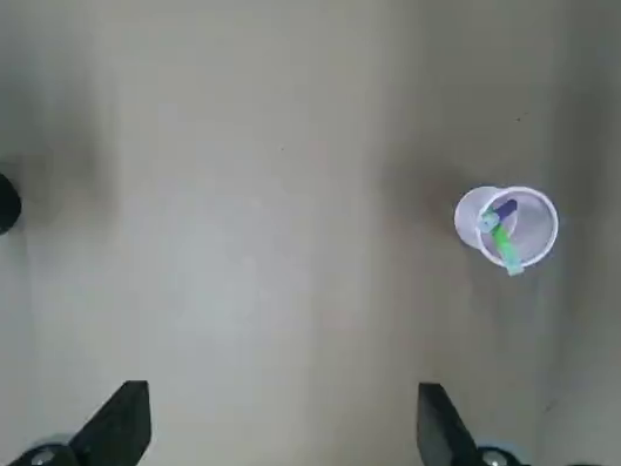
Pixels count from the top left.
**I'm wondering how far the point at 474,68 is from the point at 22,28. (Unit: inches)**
22.1

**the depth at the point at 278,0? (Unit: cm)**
55.5

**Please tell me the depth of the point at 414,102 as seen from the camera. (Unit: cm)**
57.2

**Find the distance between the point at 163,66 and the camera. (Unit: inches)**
22.4

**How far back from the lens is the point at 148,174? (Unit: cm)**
59.0

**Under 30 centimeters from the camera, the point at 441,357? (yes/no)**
no

